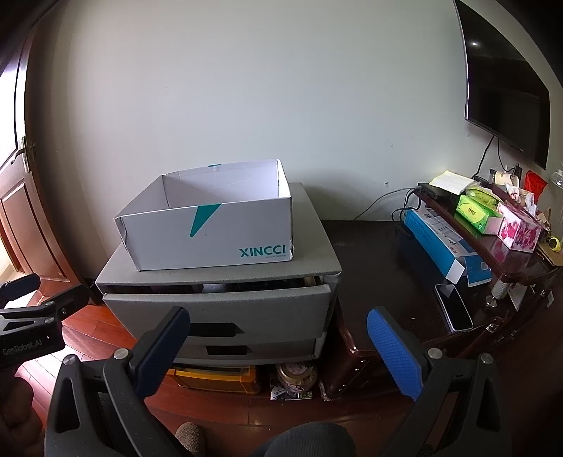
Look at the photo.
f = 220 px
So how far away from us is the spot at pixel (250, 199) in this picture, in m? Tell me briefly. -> The spot at pixel (250, 199) is at a depth of 0.531 m.
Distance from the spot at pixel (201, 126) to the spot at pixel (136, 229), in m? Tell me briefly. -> Between the spot at pixel (136, 229) and the spot at pixel (201, 126), the distance is 0.450 m.
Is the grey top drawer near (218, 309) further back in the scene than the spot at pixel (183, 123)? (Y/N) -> N
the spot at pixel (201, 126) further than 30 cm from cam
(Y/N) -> Y
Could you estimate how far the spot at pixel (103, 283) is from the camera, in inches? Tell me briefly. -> The spot at pixel (103, 283) has a depth from the camera of 13.1 in.
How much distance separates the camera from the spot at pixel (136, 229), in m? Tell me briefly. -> In this image, the depth of the spot at pixel (136, 229) is roughly 0.305 m.
